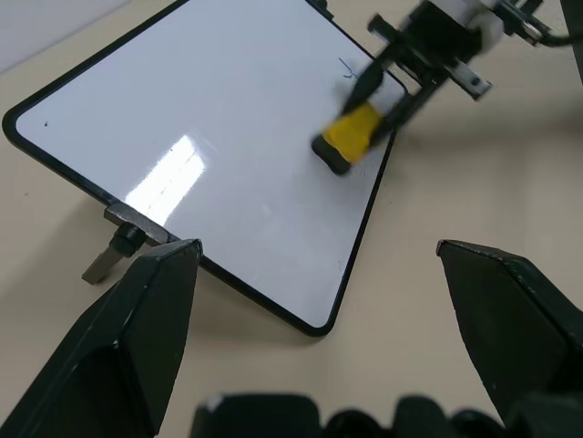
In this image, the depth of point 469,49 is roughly 24.0 cm.
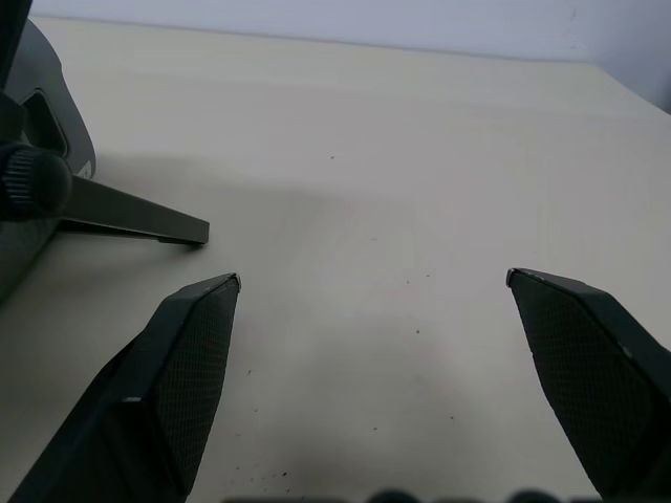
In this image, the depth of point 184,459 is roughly 6.8 cm.
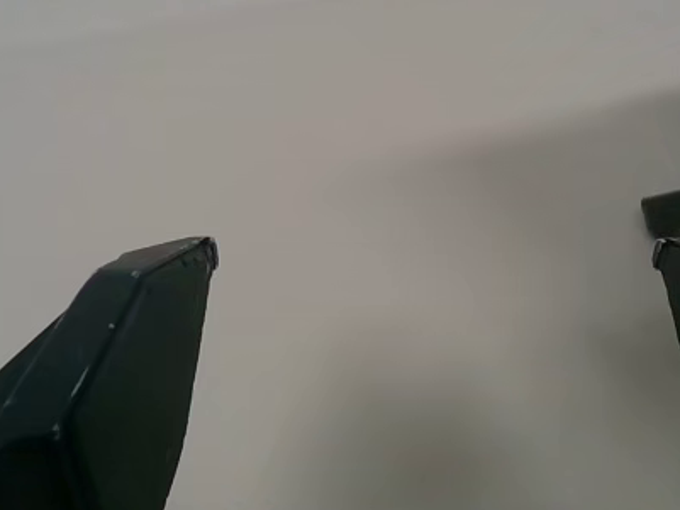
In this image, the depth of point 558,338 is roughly 15.3 cm.
